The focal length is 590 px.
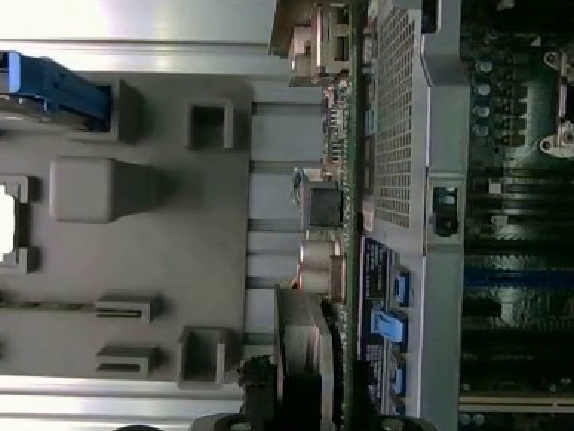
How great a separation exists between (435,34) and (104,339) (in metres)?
0.290

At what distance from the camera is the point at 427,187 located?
23.4 cm

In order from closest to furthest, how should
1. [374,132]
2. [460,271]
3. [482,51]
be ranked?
[460,271] < [374,132] < [482,51]

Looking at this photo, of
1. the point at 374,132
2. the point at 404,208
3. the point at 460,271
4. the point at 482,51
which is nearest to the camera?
the point at 460,271

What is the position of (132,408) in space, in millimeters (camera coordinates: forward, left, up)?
(408, 109, -136)

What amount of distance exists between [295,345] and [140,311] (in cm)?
26.2

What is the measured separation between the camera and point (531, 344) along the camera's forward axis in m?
0.391

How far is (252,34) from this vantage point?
0.392 metres

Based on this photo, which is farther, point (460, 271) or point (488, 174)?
point (488, 174)

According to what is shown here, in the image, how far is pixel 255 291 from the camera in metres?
0.404

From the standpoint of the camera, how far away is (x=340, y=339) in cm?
13.1

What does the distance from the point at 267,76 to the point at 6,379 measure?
280 mm

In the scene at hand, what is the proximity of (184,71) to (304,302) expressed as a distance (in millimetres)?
285

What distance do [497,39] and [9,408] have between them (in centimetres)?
41.7

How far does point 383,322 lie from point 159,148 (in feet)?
0.656

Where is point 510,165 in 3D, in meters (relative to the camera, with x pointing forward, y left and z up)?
(0.383, -0.146, 0.033)

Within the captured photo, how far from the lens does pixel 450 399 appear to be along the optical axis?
0.782 ft

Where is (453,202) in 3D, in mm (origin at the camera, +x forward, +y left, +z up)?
(234, -66, 5)

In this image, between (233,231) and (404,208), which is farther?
(233,231)

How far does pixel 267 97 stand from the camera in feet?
1.299

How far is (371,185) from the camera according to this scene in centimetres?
35.8

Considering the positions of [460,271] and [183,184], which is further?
[183,184]

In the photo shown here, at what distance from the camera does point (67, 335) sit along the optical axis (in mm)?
395
